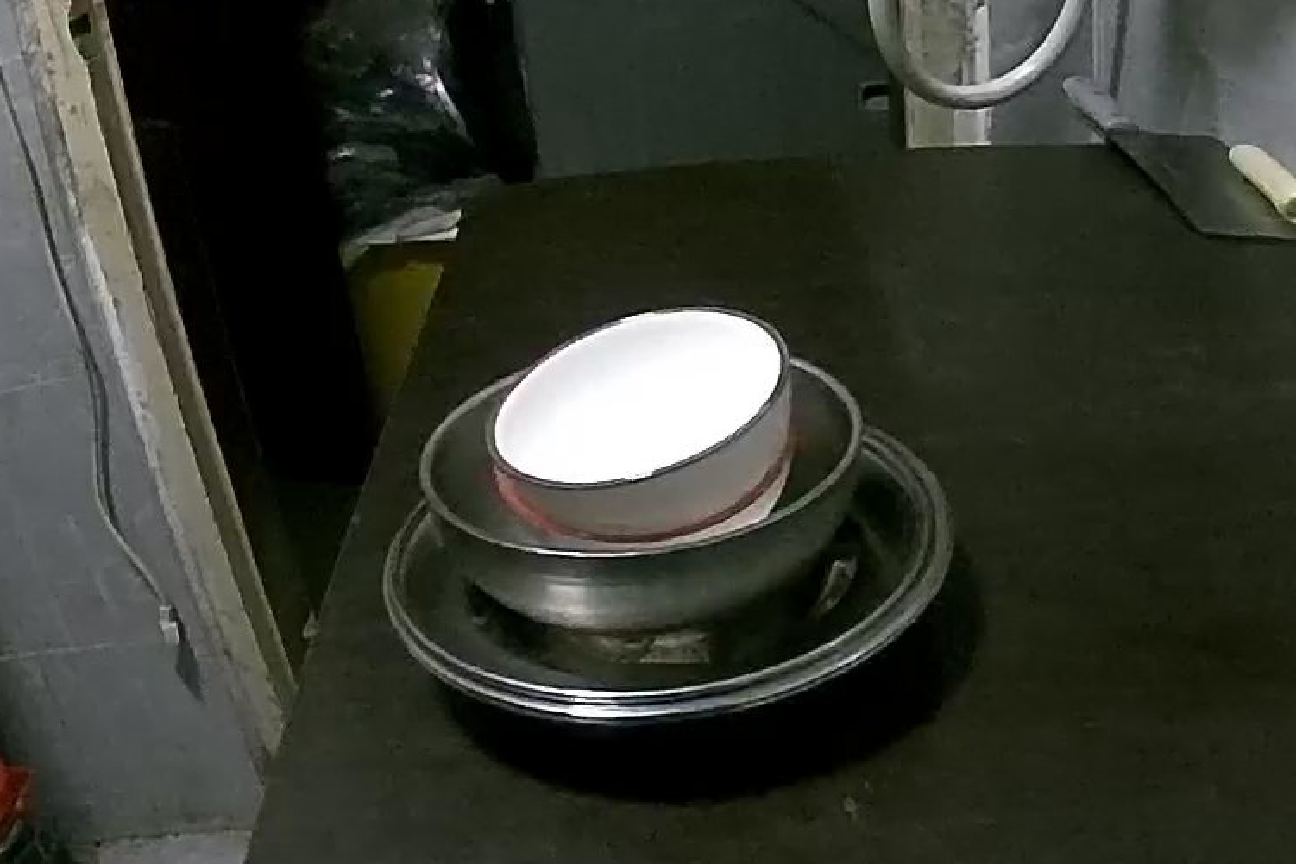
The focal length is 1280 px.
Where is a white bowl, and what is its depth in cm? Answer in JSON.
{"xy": [646, 438], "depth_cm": 33.8}
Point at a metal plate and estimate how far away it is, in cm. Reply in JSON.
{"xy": [896, 559], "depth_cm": 35.5}
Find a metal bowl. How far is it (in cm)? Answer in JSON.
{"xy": [672, 542], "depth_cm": 34.0}
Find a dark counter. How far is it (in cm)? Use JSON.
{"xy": [1241, 645], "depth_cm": 35.8}
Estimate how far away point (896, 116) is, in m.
1.363
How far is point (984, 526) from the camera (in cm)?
41.8
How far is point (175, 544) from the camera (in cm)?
115.8
